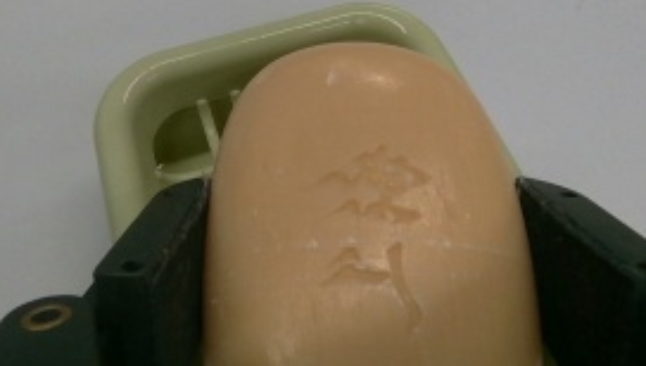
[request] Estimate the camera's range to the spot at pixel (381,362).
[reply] 6.8 cm
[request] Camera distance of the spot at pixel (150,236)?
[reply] 7.5 cm
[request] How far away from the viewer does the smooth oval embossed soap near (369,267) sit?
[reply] 7.2 cm
